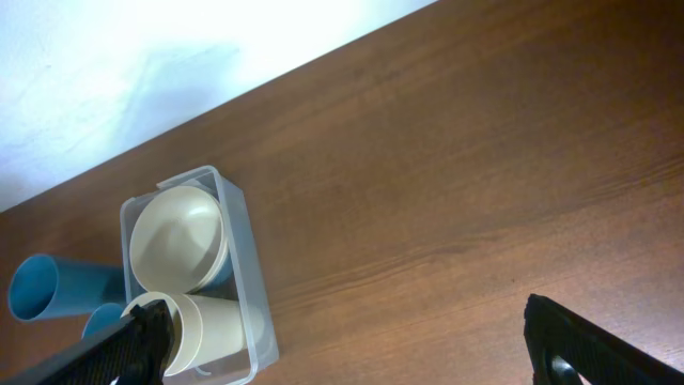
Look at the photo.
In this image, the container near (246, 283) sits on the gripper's left.
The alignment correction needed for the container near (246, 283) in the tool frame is 5.2 inches to the left and 9.9 inches down.
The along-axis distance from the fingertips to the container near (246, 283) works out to 12.6 inches.
